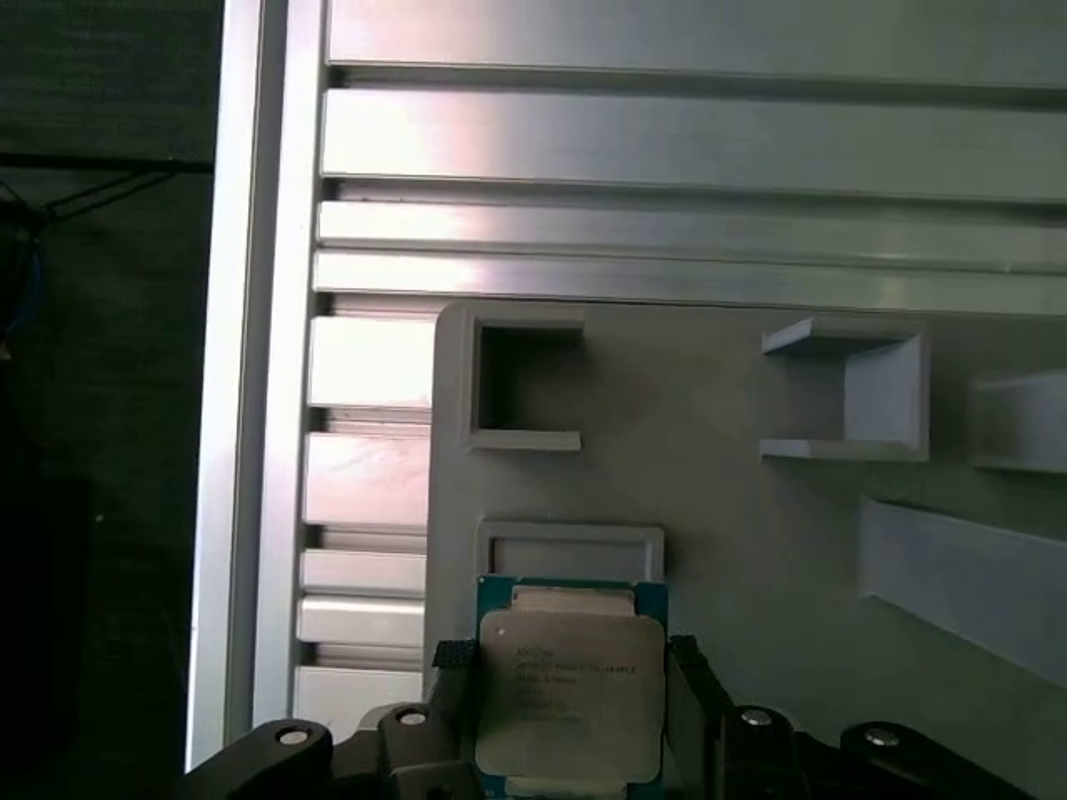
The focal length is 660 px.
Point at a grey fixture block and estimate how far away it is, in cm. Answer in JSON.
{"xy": [884, 354], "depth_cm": 19.1}
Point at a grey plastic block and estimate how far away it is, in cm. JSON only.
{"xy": [987, 584], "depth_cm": 15.6}
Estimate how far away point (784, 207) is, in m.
0.226
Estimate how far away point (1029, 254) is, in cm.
22.3
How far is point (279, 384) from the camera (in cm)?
22.7
